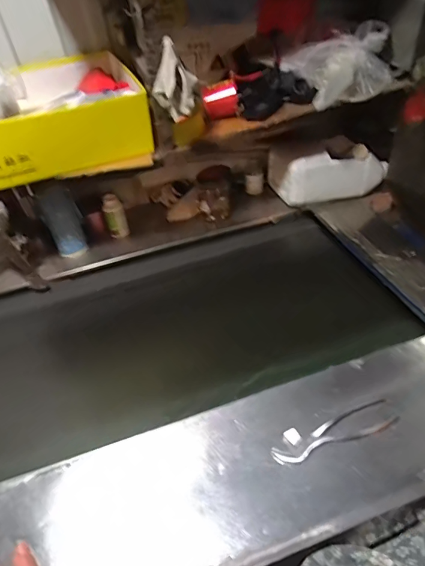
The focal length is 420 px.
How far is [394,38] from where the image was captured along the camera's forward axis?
908 millimetres

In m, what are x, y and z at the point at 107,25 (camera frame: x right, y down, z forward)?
(-0.223, -0.545, 0.889)

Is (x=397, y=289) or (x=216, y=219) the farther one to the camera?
(x=216, y=219)

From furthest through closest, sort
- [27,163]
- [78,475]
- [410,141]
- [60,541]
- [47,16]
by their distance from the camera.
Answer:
1. [410,141]
2. [47,16]
3. [27,163]
4. [78,475]
5. [60,541]

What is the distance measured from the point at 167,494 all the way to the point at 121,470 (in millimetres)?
76

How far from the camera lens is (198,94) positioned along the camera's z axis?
87.6 cm

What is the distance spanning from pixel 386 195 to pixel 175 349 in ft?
2.339

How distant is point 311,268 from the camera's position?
3.406 ft

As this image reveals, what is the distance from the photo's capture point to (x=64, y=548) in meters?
0.546

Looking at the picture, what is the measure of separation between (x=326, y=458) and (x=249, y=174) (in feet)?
2.581

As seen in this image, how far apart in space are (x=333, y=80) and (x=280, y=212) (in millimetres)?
343

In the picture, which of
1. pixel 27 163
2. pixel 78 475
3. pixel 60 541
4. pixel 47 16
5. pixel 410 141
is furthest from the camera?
pixel 410 141

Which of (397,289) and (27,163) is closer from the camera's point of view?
(27,163)

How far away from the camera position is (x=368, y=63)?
0.866 m

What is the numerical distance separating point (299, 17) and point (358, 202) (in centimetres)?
48.1

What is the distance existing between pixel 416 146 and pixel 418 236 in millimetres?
228

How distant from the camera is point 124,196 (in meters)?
1.156

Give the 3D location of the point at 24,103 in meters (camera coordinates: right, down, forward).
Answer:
(-0.401, -0.383, 0.895)

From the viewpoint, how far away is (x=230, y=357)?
0.791m

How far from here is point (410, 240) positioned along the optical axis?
105.4 centimetres

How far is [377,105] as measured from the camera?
3.267 feet

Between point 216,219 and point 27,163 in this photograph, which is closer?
point 27,163

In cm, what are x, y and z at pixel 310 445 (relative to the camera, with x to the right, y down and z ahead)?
(14.5, 24.1, 62.3)
